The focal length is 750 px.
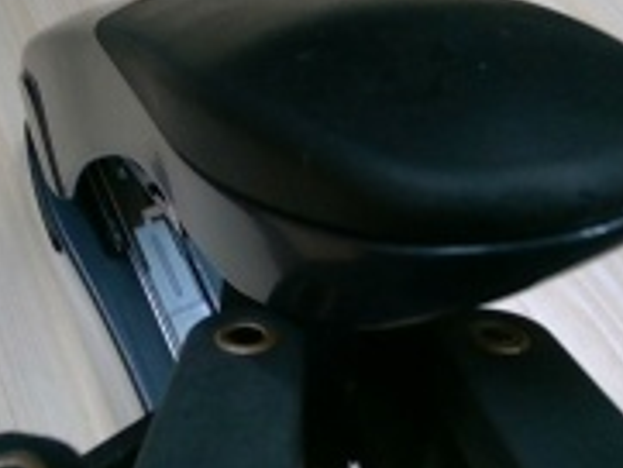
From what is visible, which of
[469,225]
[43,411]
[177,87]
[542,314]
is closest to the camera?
[469,225]

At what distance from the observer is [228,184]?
8.0 centimetres

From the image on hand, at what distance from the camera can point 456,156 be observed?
6.7cm

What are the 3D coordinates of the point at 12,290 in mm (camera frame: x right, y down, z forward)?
(-101, 19, 248)

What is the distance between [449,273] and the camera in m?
0.07

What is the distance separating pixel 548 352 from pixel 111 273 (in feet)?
0.61

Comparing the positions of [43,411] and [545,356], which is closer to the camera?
[545,356]

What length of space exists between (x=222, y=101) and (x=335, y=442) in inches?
1.54

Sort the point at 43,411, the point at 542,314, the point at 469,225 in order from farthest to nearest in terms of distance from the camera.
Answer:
the point at 542,314 → the point at 43,411 → the point at 469,225

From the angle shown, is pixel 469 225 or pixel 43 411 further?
pixel 43 411

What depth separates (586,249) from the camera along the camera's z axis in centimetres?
6.6

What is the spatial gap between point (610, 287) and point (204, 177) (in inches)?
9.25

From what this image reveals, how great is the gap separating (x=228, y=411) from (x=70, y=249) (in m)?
0.19

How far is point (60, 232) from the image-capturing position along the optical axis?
0.25m

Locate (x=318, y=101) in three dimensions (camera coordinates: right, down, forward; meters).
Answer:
(0.001, -0.013, 0.074)

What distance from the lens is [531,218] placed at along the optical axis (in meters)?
0.07

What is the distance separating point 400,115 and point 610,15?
12.70 inches

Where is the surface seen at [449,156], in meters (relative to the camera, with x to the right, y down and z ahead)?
(0.012, -0.007, 0.067)

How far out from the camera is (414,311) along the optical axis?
72 mm

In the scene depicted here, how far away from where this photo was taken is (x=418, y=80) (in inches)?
2.94

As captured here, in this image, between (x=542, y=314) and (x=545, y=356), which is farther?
(x=542, y=314)

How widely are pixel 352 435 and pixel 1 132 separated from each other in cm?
23.4

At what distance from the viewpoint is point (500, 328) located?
0.08m
